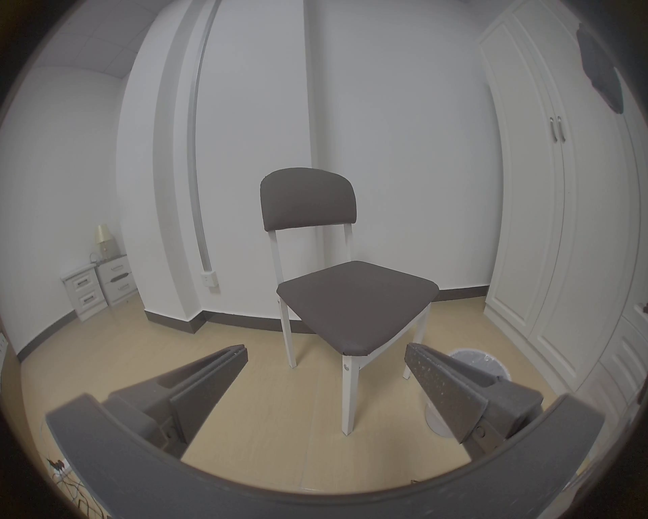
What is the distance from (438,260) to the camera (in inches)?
40.19

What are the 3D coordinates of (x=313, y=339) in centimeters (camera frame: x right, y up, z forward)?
(-5.5, -42.3, 87.8)

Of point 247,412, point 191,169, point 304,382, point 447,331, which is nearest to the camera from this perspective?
point 247,412

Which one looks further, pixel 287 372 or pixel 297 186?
pixel 287 372

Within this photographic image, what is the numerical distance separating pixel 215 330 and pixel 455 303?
64.10 inches

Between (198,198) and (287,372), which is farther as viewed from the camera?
(198,198)

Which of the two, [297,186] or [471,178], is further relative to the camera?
[471,178]

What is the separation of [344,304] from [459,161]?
113.9cm

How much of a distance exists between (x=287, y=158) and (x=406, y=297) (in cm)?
69.3

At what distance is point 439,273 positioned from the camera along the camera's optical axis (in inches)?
41.24

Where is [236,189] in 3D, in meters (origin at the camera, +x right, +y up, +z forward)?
(-0.414, 0.331, 0.740)

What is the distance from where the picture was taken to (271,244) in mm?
543

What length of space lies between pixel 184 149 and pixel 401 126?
1.21 meters

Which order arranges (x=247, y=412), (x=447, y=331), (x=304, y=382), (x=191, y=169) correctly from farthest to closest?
1. (x=447, y=331)
2. (x=191, y=169)
3. (x=304, y=382)
4. (x=247, y=412)

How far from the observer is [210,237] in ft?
2.72

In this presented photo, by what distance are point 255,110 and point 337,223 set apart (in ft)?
2.14

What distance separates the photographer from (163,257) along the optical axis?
0.74 m

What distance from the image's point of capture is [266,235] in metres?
0.79

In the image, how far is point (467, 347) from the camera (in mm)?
674

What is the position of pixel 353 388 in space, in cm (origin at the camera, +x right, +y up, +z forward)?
(6.7, -28.9, 33.4)

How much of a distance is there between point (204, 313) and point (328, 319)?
104.8cm

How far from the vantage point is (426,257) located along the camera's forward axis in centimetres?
102.5

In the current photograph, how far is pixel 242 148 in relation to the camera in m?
0.68
